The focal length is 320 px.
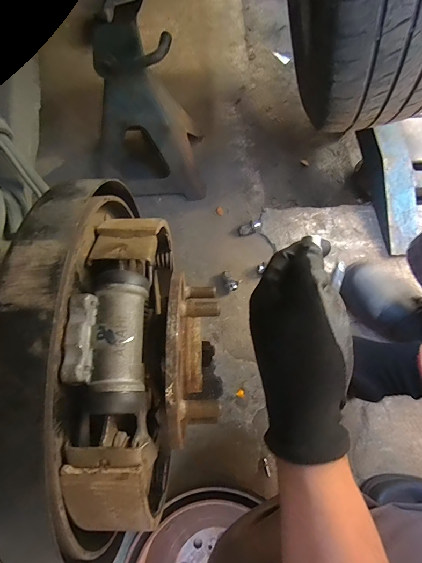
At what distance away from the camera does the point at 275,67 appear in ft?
3.454

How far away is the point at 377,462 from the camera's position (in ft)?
1.763

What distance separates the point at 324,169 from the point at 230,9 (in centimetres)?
69.2

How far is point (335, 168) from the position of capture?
0.885m

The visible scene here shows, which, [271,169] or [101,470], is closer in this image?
[101,470]

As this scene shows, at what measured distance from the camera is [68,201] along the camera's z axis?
17.0cm

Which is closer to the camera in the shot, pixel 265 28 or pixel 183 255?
pixel 183 255

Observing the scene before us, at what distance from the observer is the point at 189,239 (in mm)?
700

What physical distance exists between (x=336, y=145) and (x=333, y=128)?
394mm

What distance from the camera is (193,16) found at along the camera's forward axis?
106.8cm

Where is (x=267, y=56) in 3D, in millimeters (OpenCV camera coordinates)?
(189, -760, 1067)

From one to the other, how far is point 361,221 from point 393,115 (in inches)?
10.01

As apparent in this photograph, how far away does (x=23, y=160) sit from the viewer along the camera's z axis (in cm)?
32.4

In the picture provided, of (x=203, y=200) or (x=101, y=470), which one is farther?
(x=203, y=200)

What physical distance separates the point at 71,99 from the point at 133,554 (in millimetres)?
1020

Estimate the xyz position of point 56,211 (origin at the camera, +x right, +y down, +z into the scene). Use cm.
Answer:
(-7.9, -3.6, 16.1)

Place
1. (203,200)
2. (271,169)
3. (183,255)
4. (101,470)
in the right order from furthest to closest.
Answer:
1. (271,169)
2. (203,200)
3. (183,255)
4. (101,470)

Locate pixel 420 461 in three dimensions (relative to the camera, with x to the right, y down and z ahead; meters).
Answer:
(0.354, 0.303, 0.534)

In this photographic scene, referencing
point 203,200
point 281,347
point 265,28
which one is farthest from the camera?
point 265,28

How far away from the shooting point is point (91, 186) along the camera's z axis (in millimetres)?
187

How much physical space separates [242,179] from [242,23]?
0.688 metres

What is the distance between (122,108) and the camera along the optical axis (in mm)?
602

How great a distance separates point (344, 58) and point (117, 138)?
1.458 ft
